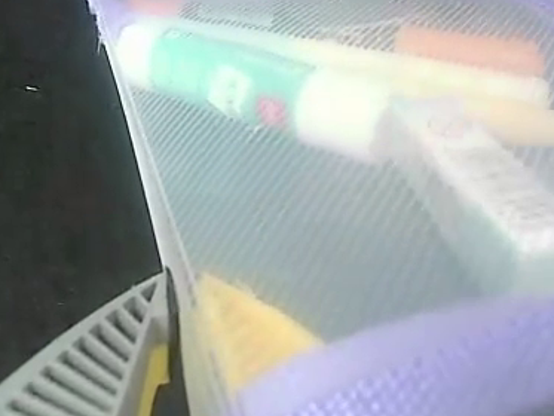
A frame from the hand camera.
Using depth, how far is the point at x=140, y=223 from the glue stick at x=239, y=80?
about 7.7 centimetres

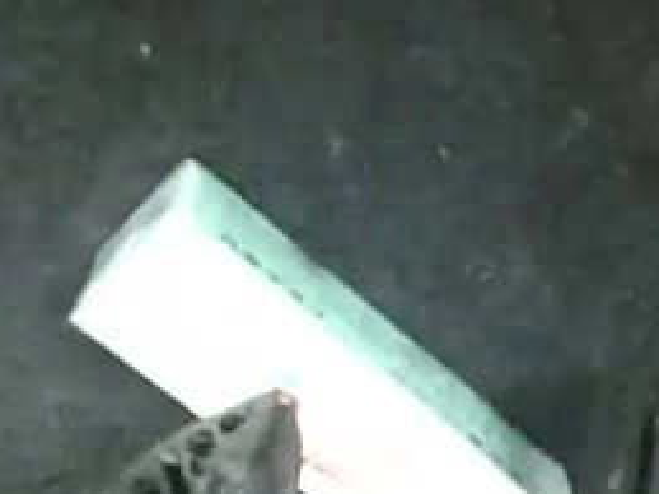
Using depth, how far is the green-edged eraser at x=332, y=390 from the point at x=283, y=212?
about 2.0 centimetres

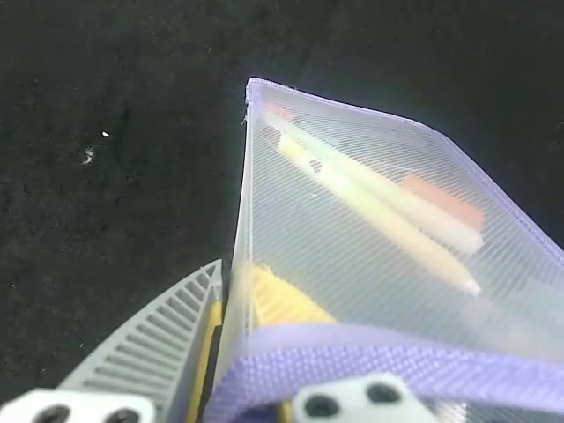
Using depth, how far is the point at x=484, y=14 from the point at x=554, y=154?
about 10.7 centimetres

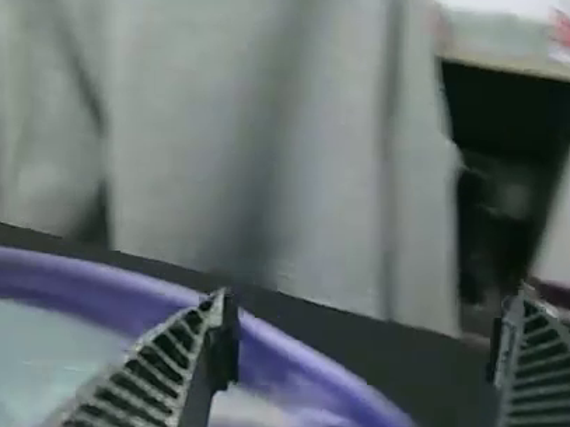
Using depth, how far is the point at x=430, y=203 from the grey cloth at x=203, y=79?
about 22.0 centimetres

